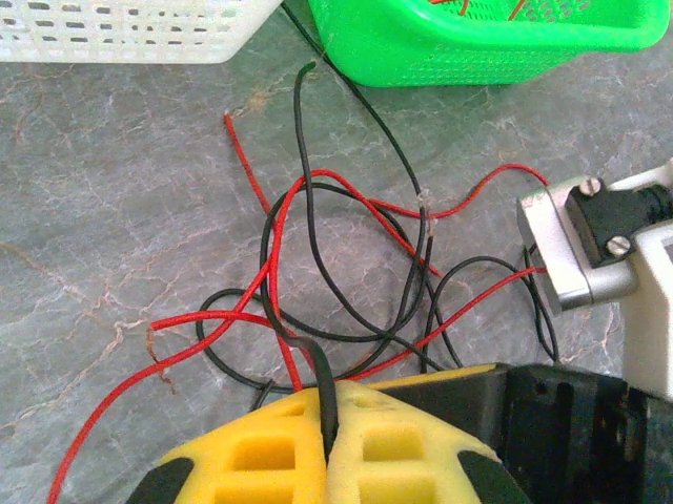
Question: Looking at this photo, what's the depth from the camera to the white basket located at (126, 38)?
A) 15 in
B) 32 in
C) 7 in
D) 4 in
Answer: C

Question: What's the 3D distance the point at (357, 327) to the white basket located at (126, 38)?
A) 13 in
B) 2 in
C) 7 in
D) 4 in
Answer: C

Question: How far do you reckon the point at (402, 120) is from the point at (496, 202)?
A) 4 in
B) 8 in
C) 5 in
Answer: A

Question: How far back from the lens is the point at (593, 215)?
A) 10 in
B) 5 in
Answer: B

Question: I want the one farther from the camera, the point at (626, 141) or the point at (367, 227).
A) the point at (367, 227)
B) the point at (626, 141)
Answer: B

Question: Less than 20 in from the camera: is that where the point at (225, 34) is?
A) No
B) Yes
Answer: B

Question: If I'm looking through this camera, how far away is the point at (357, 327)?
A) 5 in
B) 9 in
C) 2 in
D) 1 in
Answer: B

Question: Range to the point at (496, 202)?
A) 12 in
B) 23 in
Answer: A

